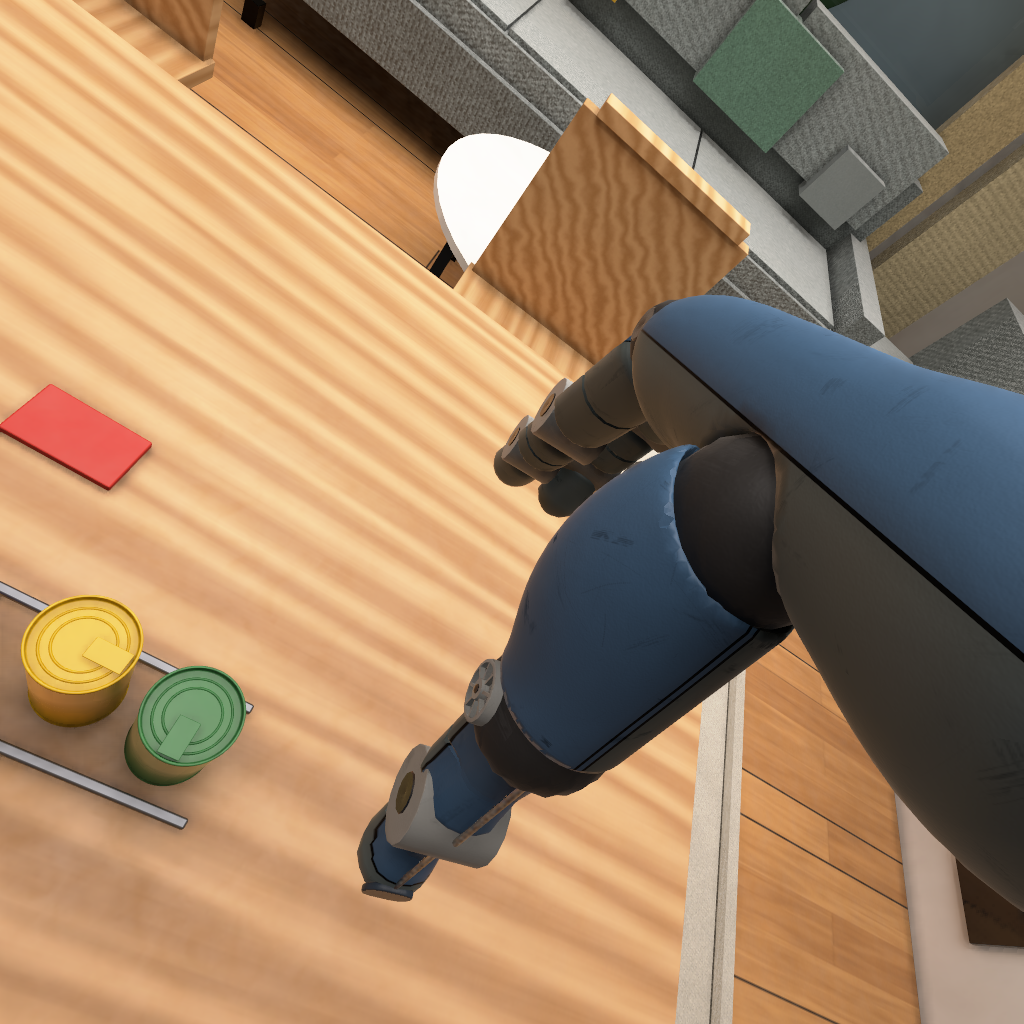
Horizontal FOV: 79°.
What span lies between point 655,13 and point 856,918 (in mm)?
3102

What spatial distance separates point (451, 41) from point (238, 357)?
1880 millimetres

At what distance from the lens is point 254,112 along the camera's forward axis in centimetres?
197.3

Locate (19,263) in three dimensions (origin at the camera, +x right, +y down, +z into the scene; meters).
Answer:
(-0.453, -0.228, 0.570)

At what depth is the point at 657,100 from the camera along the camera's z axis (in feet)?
7.89

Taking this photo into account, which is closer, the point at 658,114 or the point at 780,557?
the point at 780,557

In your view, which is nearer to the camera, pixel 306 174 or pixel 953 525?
pixel 953 525

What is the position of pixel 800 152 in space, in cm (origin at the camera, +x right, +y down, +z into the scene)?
(114.5, -142.7, 246.1)

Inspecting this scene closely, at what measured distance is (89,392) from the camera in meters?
0.55

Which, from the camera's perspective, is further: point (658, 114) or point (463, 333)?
point (658, 114)

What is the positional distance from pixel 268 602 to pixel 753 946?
1699 mm

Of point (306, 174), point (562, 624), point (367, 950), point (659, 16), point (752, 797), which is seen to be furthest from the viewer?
point (659, 16)

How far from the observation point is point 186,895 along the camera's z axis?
43.7 cm

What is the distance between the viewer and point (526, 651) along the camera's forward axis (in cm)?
14.0

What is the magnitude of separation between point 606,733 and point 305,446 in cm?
57.7

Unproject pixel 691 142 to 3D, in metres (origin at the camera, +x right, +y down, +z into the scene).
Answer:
(0.696, -1.433, 2.405)

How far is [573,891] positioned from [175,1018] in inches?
13.25

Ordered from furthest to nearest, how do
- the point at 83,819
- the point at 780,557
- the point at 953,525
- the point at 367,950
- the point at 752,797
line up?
the point at 752,797 > the point at 367,950 > the point at 83,819 > the point at 780,557 > the point at 953,525

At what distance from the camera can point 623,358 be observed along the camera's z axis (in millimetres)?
202

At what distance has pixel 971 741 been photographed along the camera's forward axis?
0.233ft

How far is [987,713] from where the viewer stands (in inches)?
2.71

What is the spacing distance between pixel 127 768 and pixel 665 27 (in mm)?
2830

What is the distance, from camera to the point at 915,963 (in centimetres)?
188.5
